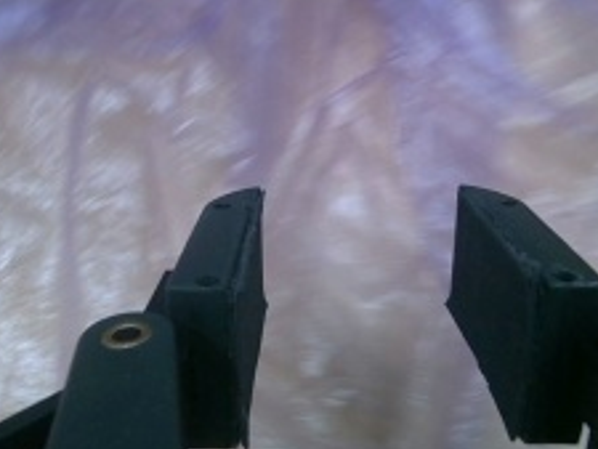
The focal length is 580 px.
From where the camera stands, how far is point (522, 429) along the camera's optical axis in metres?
0.079

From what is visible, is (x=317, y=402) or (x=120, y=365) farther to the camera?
(x=317, y=402)

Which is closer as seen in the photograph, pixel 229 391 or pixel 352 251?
pixel 229 391

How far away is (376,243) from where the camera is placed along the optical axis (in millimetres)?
162

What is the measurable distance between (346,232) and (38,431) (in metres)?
0.106

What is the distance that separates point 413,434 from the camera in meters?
0.146

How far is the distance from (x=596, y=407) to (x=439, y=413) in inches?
3.07

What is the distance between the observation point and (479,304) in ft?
0.298

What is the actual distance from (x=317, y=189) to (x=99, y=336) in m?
0.104

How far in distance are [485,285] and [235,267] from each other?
0.038 m

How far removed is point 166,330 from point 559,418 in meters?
0.053

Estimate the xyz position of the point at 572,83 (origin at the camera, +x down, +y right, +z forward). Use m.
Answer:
(-0.047, 0.091, 0.186)

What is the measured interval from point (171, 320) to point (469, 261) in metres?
0.049

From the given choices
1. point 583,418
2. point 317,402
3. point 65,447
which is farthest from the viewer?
point 317,402

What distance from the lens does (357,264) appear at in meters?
0.159

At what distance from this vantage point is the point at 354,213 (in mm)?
165

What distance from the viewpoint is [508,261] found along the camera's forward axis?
80 millimetres

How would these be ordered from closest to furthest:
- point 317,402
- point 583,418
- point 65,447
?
point 65,447, point 583,418, point 317,402

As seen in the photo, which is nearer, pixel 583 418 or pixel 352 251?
pixel 583 418

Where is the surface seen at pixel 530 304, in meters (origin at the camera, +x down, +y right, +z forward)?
(0.010, 0.030, 0.074)

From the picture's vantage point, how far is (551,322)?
0.073m

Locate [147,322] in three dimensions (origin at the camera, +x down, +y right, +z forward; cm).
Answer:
(1.2, -1.9, 7.3)

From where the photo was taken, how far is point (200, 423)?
8.0 cm
